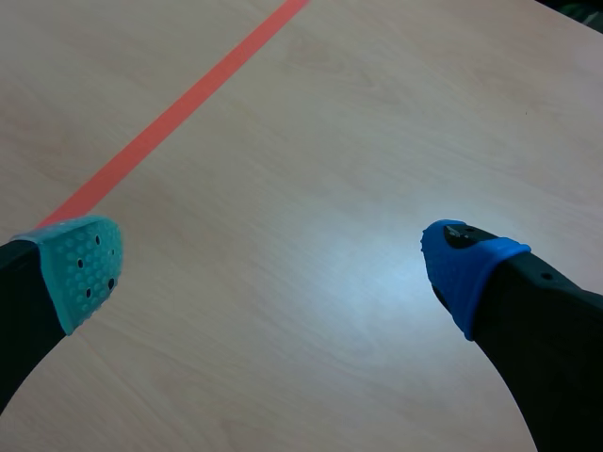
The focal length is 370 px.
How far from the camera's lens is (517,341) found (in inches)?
3.09

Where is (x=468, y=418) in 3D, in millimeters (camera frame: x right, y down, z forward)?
(120, 145, 271)

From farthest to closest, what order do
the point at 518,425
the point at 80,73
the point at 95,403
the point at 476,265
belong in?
the point at 80,73
the point at 518,425
the point at 95,403
the point at 476,265

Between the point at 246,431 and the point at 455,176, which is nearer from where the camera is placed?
the point at 246,431

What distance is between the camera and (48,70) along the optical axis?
33.5 cm

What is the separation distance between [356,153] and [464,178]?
0.357 ft

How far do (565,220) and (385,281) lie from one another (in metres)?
0.20

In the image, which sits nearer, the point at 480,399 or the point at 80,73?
the point at 480,399

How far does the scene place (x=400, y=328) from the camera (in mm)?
291

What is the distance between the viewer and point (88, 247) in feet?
0.31

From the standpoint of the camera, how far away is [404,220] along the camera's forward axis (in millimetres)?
330

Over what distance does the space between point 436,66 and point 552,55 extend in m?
0.17

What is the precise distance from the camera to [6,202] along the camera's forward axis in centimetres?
28.2

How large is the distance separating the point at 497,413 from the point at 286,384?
0.532 ft

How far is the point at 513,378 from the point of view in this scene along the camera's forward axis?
3.18 inches

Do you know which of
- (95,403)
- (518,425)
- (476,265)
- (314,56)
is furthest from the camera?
(314,56)

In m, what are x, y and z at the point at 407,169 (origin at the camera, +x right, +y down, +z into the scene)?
(0.096, -0.053, 0.352)

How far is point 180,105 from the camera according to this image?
1.119 ft

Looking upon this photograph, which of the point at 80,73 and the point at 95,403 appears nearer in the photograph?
the point at 95,403

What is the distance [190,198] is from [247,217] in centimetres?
5.0

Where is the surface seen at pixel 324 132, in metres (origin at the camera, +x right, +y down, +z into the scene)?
(0.017, -0.088, 0.354)

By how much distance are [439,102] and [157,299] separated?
0.34 m

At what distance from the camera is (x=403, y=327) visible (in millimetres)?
292
